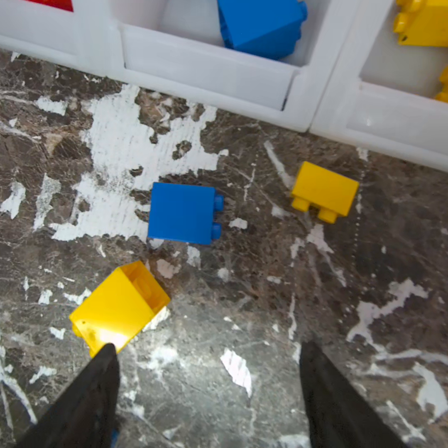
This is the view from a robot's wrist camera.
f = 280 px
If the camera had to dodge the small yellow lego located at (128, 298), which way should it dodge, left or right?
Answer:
right
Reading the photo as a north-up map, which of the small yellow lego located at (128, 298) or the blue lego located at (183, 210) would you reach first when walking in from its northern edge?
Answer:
the blue lego
